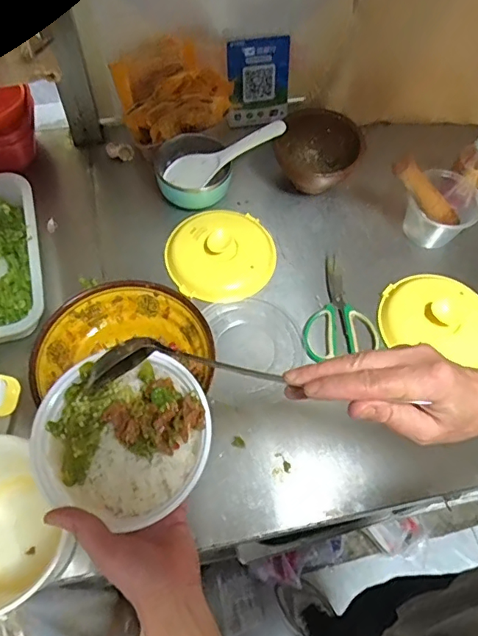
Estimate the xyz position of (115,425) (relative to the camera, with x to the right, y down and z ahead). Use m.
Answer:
(-0.116, 0.101, 0.478)

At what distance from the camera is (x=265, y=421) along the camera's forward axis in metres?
0.673

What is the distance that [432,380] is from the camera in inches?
13.39

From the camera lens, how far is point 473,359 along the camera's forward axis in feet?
2.376

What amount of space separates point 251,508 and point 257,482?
32 millimetres

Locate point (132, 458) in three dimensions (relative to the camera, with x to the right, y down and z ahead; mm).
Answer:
(-99, 131, 473)

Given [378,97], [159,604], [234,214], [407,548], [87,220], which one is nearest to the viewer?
[159,604]

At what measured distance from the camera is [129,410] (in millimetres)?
475

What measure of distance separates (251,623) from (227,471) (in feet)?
2.599

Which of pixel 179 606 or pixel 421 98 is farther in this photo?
pixel 421 98

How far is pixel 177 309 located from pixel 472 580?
448 millimetres

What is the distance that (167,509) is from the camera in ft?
1.490

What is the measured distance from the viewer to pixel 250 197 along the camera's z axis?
87.9 cm

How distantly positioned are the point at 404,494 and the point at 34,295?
0.574 metres

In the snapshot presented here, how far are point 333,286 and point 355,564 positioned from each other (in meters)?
0.837

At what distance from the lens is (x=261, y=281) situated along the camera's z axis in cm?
78.3

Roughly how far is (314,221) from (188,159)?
23.7 cm

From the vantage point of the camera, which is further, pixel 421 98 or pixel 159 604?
pixel 421 98

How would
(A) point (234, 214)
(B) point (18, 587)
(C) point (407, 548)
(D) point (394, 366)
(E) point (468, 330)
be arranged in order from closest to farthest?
(D) point (394, 366), (B) point (18, 587), (E) point (468, 330), (A) point (234, 214), (C) point (407, 548)

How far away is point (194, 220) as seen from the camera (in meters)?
0.819

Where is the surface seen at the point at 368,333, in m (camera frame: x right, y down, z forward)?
(0.193, 0.022, 0.754)

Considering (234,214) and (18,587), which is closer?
(18,587)

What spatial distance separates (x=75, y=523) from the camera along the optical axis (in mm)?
426
